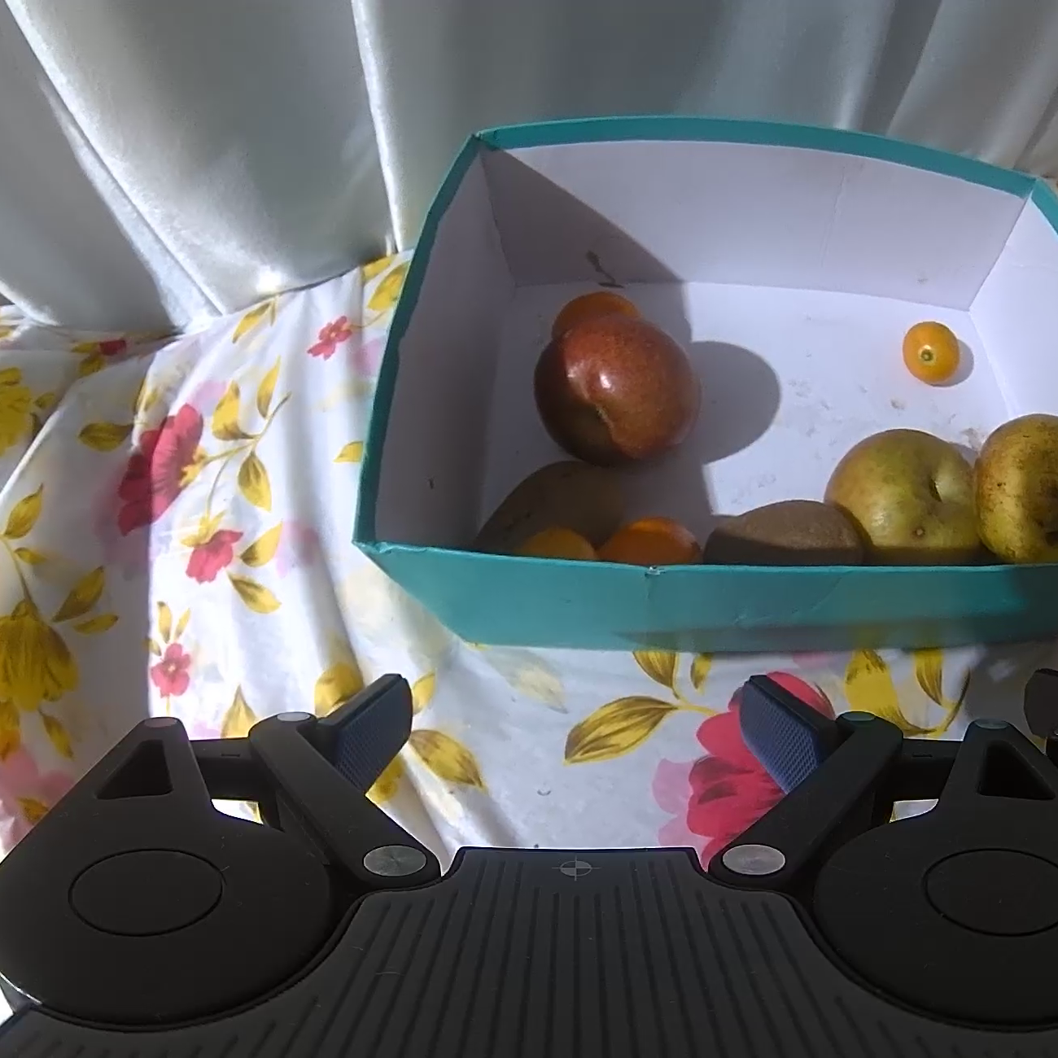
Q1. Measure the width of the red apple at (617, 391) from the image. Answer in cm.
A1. 7 cm

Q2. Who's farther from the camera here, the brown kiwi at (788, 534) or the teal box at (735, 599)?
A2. the brown kiwi

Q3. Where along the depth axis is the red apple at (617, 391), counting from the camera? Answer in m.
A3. 0.22 m

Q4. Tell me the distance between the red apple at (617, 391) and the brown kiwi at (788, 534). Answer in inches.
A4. 3 in

